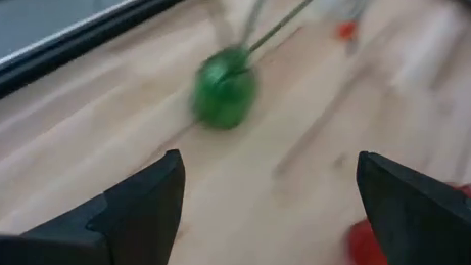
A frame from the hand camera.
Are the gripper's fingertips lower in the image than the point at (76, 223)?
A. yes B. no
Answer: B.
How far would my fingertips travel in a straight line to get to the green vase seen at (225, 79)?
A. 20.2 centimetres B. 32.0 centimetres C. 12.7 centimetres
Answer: A.
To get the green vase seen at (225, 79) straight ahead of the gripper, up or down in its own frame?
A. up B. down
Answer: B.
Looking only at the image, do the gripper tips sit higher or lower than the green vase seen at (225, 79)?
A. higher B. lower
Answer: B.
